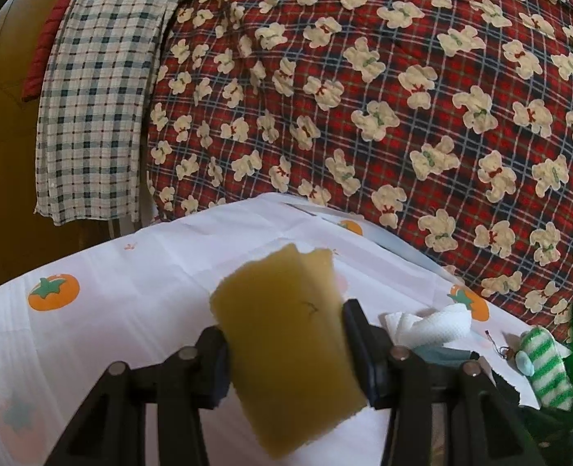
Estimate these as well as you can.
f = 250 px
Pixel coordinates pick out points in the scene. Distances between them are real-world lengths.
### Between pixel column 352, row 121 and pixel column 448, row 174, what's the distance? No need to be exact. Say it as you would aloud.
seventeen centimetres

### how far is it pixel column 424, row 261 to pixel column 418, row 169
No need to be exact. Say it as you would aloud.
sixteen centimetres

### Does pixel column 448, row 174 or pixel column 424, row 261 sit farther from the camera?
pixel column 424, row 261

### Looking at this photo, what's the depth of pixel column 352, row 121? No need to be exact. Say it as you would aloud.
thirty-seven centimetres

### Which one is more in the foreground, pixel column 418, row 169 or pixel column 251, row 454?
pixel column 251, row 454

